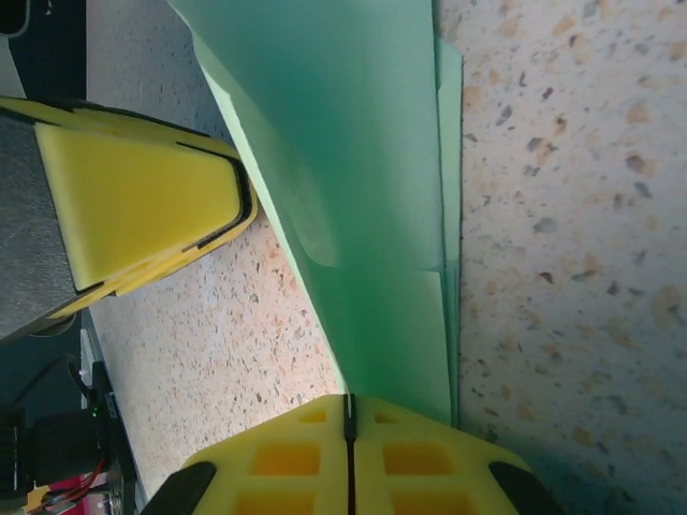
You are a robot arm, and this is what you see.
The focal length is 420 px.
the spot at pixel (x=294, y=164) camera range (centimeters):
9.7
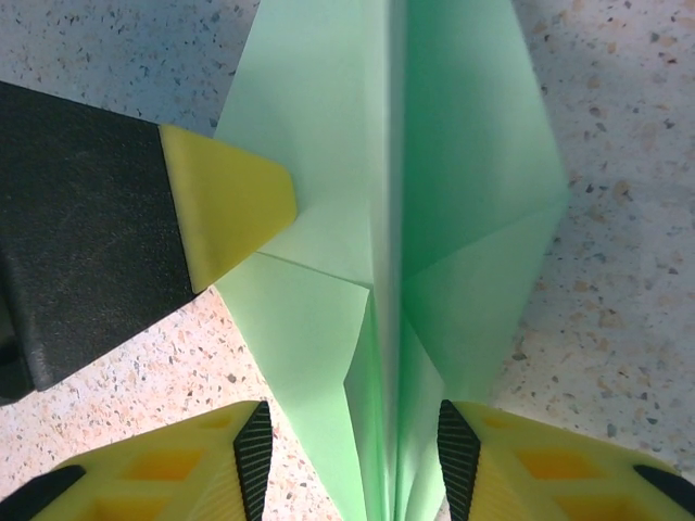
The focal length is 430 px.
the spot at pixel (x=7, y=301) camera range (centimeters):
7.8
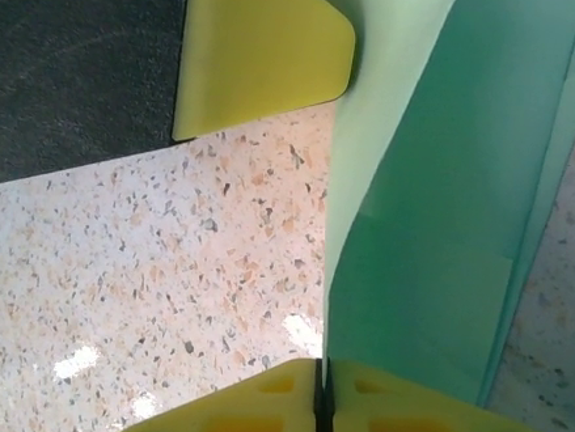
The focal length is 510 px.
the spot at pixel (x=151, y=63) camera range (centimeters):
7.9
